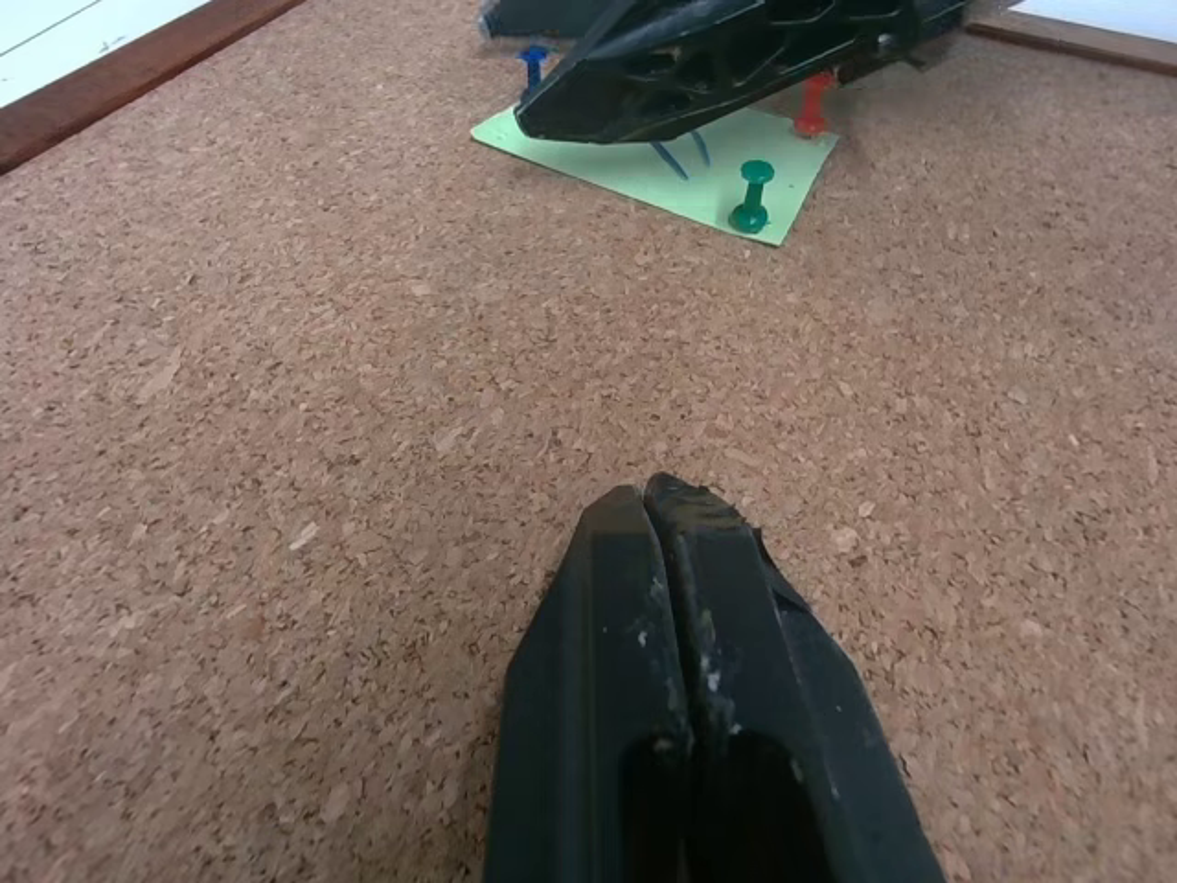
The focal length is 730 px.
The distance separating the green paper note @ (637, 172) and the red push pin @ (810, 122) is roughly 5 centimetres.
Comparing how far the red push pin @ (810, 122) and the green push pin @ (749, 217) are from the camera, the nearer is the green push pin.
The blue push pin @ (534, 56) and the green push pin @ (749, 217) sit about 7 centimetres from each other.
